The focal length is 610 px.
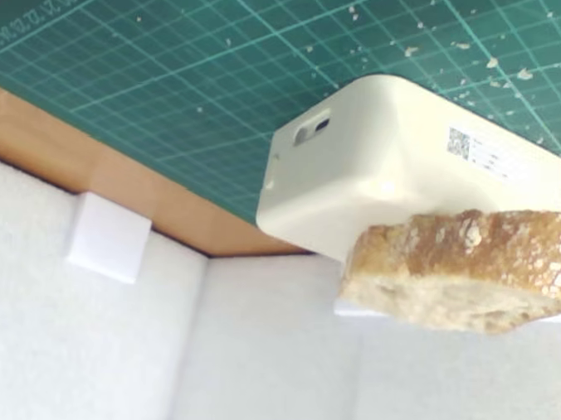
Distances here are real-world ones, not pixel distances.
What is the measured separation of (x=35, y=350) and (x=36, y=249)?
89mm

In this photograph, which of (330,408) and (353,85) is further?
(330,408)

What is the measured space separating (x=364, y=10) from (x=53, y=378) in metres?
0.43

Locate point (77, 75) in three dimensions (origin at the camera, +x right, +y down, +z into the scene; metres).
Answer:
(-0.119, -0.079, 0.359)

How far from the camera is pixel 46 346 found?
53.1 centimetres

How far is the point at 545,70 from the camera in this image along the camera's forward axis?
11.11 inches

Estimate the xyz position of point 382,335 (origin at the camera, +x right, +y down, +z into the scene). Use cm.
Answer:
(8.5, 10.5, 51.7)

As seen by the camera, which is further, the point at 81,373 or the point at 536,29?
the point at 81,373

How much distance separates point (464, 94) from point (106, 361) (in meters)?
0.42

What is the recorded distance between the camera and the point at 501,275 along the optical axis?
25.1 cm

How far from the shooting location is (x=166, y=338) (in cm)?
63.2

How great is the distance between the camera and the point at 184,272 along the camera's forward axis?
2.152 ft

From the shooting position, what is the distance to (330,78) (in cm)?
31.7

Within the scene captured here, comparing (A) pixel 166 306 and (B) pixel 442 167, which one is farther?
(A) pixel 166 306

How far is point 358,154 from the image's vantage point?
29.4 centimetres

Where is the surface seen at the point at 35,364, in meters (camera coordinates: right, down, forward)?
(-0.215, 0.135, 0.523)

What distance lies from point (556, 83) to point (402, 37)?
0.241 feet

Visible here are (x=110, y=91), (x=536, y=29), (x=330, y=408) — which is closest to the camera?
(x=536, y=29)

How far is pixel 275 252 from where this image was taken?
0.63m

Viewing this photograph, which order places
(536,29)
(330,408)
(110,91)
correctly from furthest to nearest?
(330,408) → (110,91) → (536,29)

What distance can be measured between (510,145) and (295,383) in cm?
31.2

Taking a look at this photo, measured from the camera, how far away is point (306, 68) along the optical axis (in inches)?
12.29

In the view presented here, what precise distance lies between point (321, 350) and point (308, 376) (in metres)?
0.03
